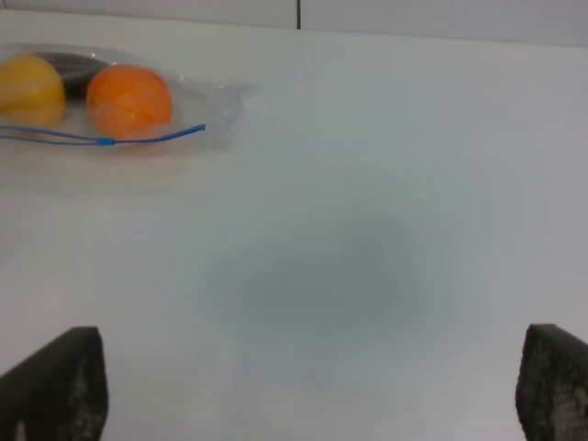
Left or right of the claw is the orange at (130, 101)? left
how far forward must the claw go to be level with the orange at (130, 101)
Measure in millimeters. 416 millimeters
